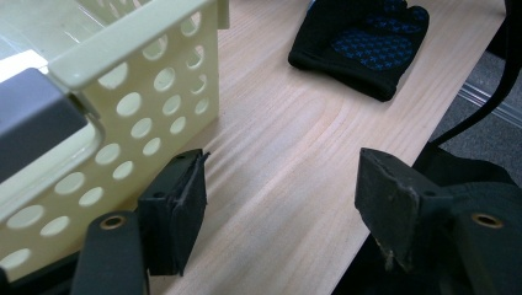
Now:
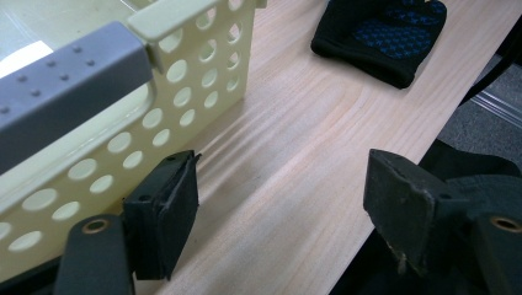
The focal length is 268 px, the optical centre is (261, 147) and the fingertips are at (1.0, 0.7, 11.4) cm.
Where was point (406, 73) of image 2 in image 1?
[387, 85]
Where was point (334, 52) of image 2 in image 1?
[312, 65]
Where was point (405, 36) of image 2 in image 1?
[386, 45]
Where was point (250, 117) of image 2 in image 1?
[225, 138]
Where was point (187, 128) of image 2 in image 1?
[153, 156]
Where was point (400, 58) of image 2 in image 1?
[381, 70]
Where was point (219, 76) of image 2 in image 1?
[184, 101]
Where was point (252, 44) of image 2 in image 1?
[223, 62]
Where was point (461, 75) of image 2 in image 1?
[445, 85]
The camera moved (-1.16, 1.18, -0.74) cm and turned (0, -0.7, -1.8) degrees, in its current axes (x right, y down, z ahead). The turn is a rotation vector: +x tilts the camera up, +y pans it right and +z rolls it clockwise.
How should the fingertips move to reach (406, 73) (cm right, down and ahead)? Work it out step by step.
Match in image 1: (387, 85)
Lens distortion: small
Without the rotation = (387, 85) rotated by (0, 0.7, 1.8) degrees = (393, 89)
Parallax in y = 89 − 73 = 16 px
Pixels from centre = 89 − 147 = -58 px
Depth = (focal length × move down − pixels from centre × move ahead) / parallax = (268 × 1.18 − (-58) × (-0.74)) / 16 = (316.24 − 42.92) / 16 = 273.32 / 16 = 17.1 cm
Right of the camera ≈ 9.4 cm
Down from the camera ≈ -4.8 cm
From the fingertips = (right, down, depth) − fingertips = (9.4, -4.8, 17.1) − (1.0, 0.7, 11.4) = (8.4, -5.5, 5.7) cm
Would the fingertips close on that exact spot? no
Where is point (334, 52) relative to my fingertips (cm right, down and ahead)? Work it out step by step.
Match in image 1: (312, 65)
Lens distortion: small
Without the rotation = (312, 65) rotated by (0, 0.7, 1.8) degrees = (318, 66)
Parallax in x = 318 − 334 = -16 px
Pixels from centre = 318 − 261 = 57 px
Depth = (focal length × move right − pixels from centre × move ahead) / parallax = (268 × (-1.16) − 57 × (-0.74)) / (-16) = (-310.88 − (-42.18)) / (-16) = -268.7 / (-16) = 16.8 cm
Right of the camera = (x − centre x) × depth / focal length = (334 − 261) × 16.8 / 268 = 4.6 cm
Down from the camera = (y − centre y) × depth / focal length = (52 − 147) × 16.8 / 268 = -6.0 cm
From the fingertips = (right, down, depth) − fingertips = (4.6, -6.0, 16.8) − (1.0, 0.7, 11.4) = (3.6, -6.7, 5.4) cm
Would the fingertips close on that exact spot? no
